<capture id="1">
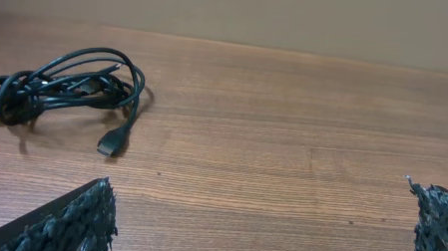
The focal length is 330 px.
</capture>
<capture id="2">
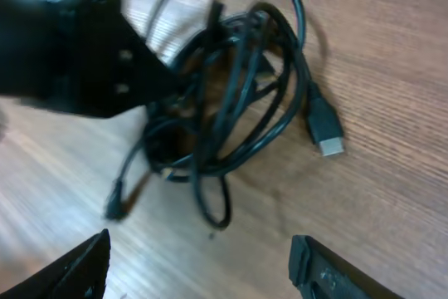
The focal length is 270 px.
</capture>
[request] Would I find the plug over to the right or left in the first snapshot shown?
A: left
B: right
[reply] A
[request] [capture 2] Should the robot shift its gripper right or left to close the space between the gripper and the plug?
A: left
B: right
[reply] B
